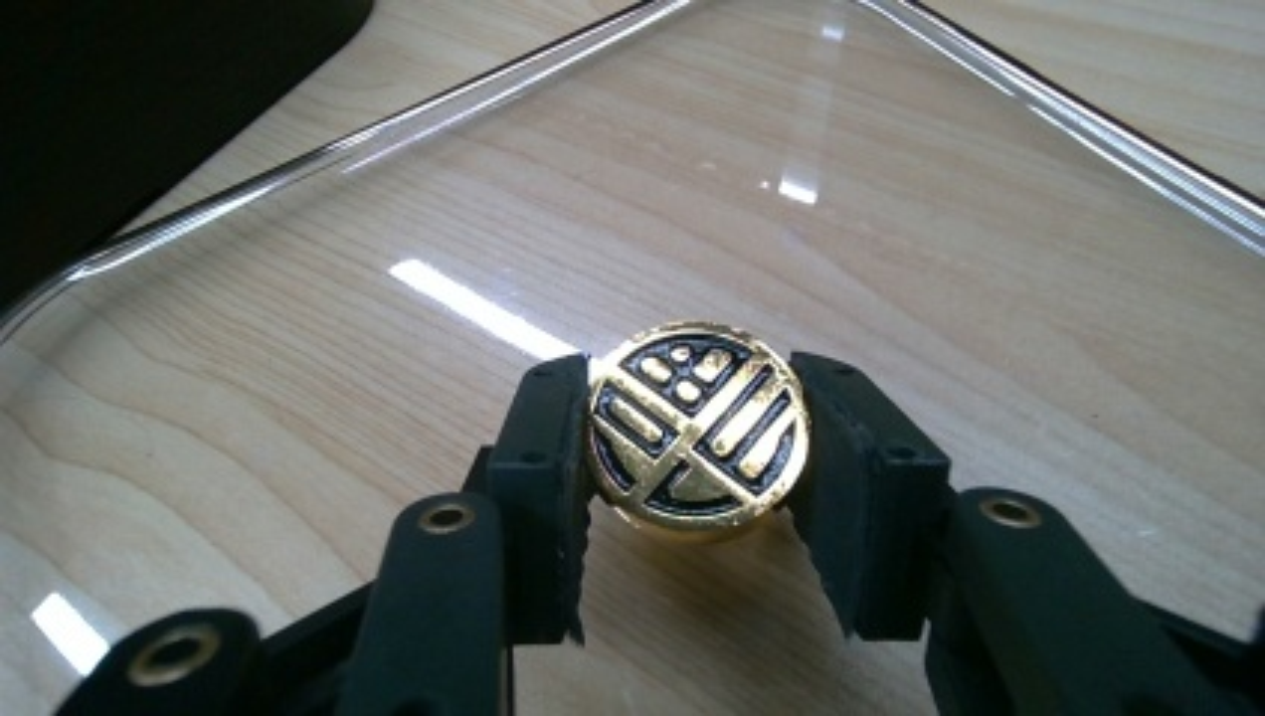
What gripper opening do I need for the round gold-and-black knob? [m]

0.027 m

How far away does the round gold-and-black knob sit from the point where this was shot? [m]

0.080 m

